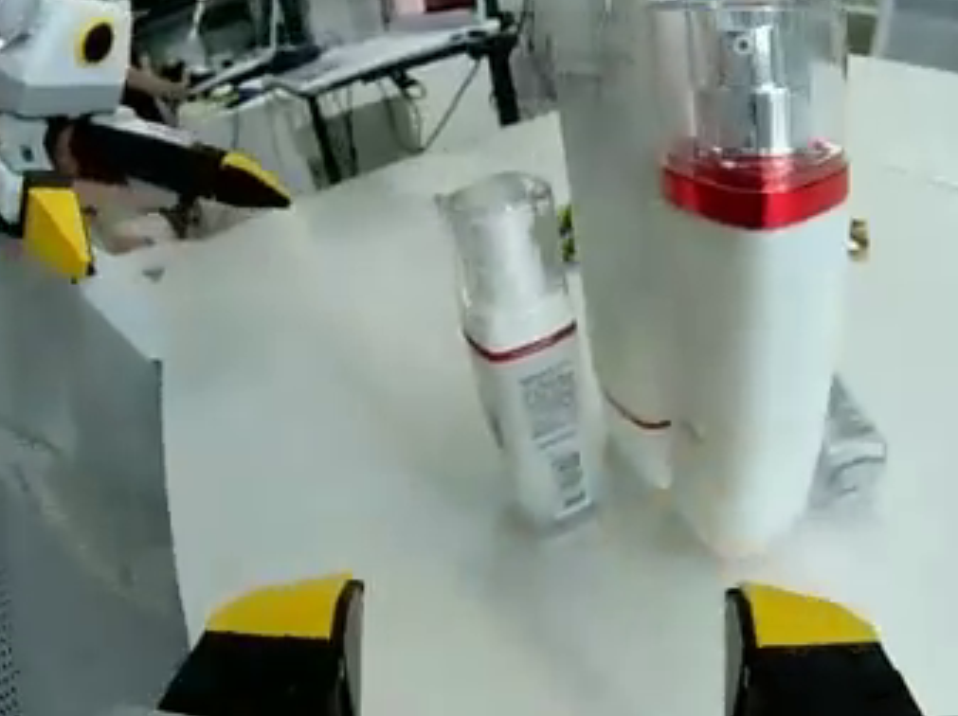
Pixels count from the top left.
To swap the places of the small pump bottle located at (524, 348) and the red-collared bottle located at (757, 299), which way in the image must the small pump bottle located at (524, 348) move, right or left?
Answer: right
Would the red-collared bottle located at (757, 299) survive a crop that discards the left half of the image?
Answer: yes
